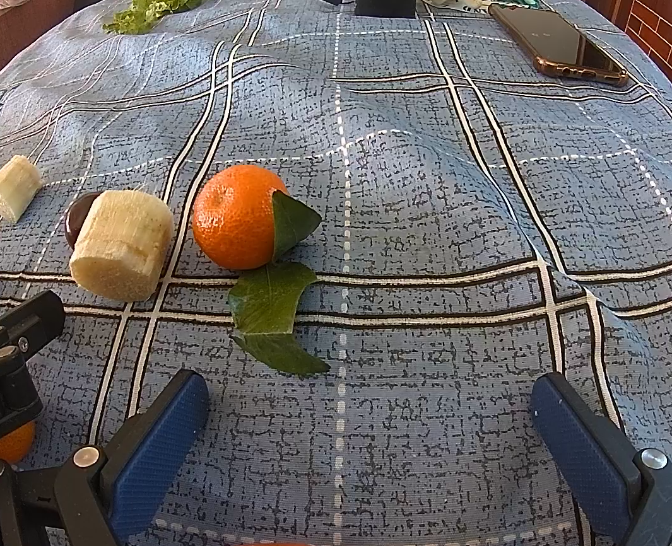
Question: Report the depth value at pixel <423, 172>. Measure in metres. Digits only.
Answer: 0.143

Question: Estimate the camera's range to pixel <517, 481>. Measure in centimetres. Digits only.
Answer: 8.8

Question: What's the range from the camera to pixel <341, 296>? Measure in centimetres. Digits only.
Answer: 13.2

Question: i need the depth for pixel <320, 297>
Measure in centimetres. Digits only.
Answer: 13.2

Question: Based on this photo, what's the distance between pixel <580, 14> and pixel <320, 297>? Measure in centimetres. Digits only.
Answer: 43.2

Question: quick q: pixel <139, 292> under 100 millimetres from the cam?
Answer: no

